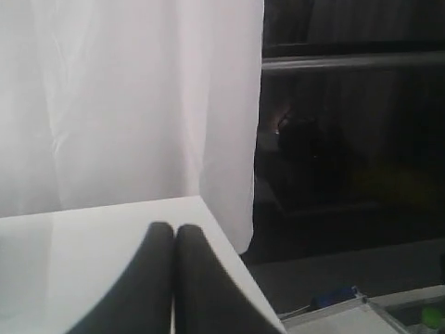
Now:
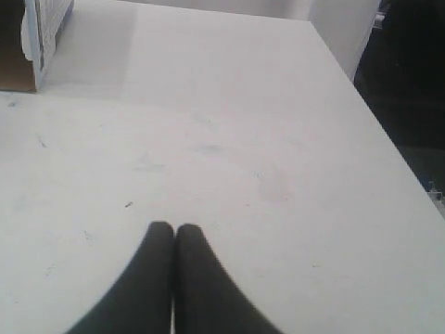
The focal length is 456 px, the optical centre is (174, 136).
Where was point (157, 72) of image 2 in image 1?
[74, 286]
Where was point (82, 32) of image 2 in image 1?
[5, 259]
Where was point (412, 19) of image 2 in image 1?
[300, 141]
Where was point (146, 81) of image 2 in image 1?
[66, 298]
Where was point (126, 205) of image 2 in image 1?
out of view
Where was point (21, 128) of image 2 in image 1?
out of view
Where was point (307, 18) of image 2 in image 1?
[199, 187]
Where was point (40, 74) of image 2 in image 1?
out of view
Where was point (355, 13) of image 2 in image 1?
[236, 176]
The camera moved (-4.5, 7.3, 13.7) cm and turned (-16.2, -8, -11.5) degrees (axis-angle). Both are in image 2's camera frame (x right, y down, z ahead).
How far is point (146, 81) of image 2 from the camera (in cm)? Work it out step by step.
In image 1: (66, 298)
Lens distortion: small
With the camera's turn undone = (66, 298) rotated by (16.2, 8, 11.5) degrees = (120, 145)
Parallax in y = 145 - 81 = 64 px
Pixels from centre = 145 - 136 = 9 px
Depth = (focal length * move down - pixels from centre * move ahead) / parallax = (456 * 7.3 - 9 * 13.7) / 64 = (3328.8 - 123.3) / 64 = 3205.5 / 64 = 50.1 cm
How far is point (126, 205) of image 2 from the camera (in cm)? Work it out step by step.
In image 1: out of view, so can't triangulate
Depth ≈ 34.9 cm
